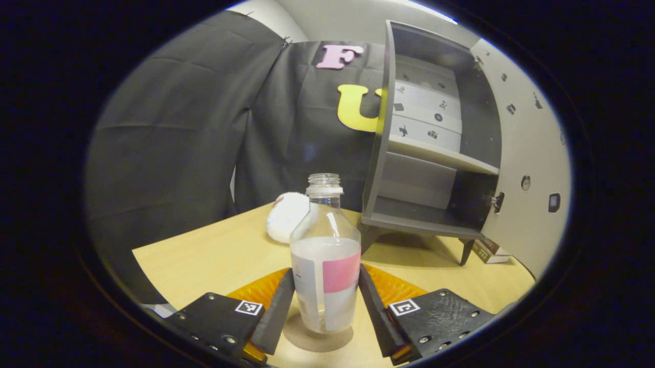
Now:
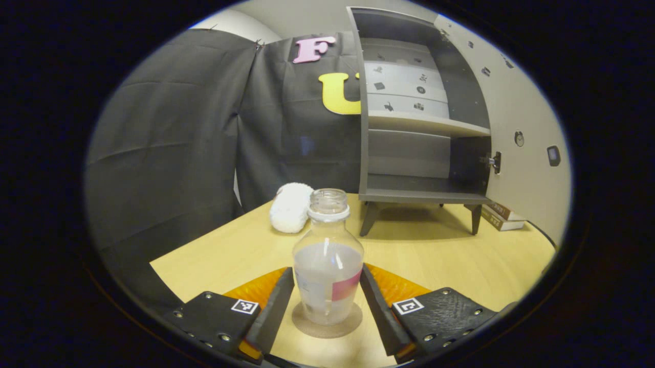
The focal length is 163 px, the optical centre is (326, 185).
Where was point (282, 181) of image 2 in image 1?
[281, 186]
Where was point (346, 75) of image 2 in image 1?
[365, 90]
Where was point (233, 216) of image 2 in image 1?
[225, 215]
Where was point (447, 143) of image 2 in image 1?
[452, 176]
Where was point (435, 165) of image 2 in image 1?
[436, 195]
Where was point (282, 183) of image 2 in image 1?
[281, 188]
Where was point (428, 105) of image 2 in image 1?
[442, 134]
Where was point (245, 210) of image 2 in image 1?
[238, 210]
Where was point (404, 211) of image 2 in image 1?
[398, 235]
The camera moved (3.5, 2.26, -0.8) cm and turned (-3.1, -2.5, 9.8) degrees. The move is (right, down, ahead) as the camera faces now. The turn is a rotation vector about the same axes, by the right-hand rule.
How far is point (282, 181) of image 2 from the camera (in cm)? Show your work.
Match in image 1: (281, 186)
Lens distortion: small
Corrected for the turn = (281, 186) rotated by (3.1, 2.5, -9.8) degrees = (289, 184)
Parallax in x = 289 − 282 = 7 px, too small to triangulate
Estimated depth ≈ 96.3 cm
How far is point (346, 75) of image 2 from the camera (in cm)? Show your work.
Match in image 1: (365, 90)
Lens distortion: too large to triangulate
Estimated depth ≈ 72.0 cm
